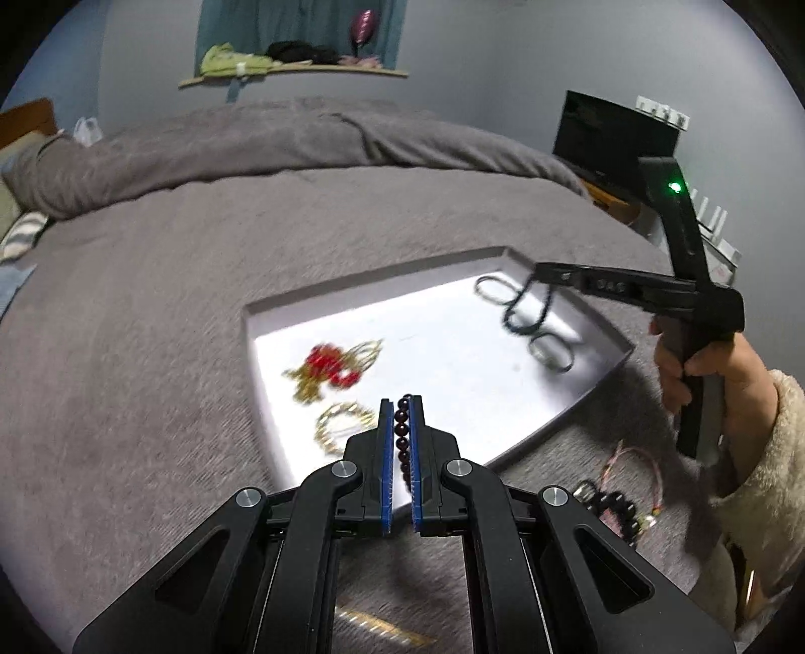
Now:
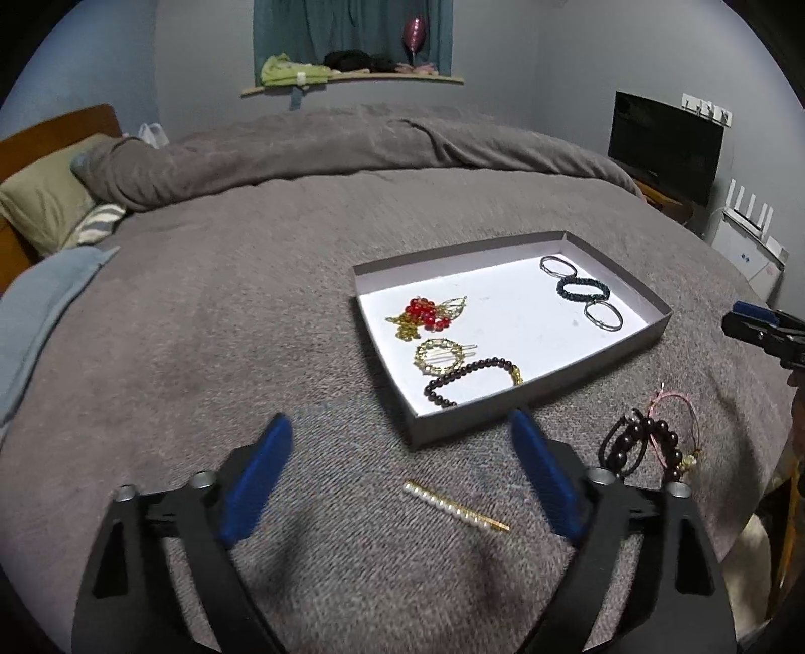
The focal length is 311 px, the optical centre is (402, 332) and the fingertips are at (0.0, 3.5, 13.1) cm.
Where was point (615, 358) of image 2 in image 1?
[563, 415]
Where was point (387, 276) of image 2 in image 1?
[287, 314]
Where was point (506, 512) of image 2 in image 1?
[430, 624]
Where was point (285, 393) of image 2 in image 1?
[173, 475]
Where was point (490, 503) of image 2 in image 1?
[410, 615]
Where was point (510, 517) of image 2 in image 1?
[435, 629]
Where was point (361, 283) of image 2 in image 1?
[255, 325]
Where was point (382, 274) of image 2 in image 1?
[281, 311]
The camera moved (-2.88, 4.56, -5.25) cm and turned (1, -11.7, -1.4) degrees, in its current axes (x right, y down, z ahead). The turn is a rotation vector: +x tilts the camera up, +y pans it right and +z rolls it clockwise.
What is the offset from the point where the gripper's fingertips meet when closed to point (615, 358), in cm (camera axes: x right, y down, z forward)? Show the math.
Same point in image 1: (563, 415)
Lens distortion: too large to triangulate
Depth by eye ≈ 21.8 cm
Right of the camera ≈ 18.0 cm
Down from the camera ≈ 2.2 cm
Offset = (right, down, depth) - fingertips = (18.0, 2.2, 21.8) - (0.0, 3.5, 13.1) = (18.0, -1.3, 8.7) cm
Is that point where the fingertips would close? no
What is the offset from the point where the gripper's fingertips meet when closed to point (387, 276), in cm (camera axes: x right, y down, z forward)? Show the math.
Same point in image 1: (287, 314)
Lens distortion: small
Without the rotation = (287, 314) rotated by (-1, 11.7, 1.4) degrees = (355, 318)
Parallax in y = 318 - 276 = 42 px
Pixels from centre = 318 - 332 = -14 px
Depth = (focal length * move down - pixels from centre * move ahead) / parallax = (311 * 4.56 - (-14) * (-5.25)) / 42 = (1418.16 - 73.5) / 42 = 1344.66 / 42 = 32.0 cm
Right of the camera = (x - centre x) * depth / focal length = (387 - 402) * 32.0 / 311 = -1.5 cm
Down from the camera = (y - centre y) * depth / focal length = (276 - 332) * 32.0 / 311 = -5.8 cm
Offset = (right, down, depth) - fingertips = (-1.5, -5.8, 32.0) - (0.0, 3.5, 13.1) = (-1.5, -9.3, 18.9) cm
Is that point where the fingertips would close? no
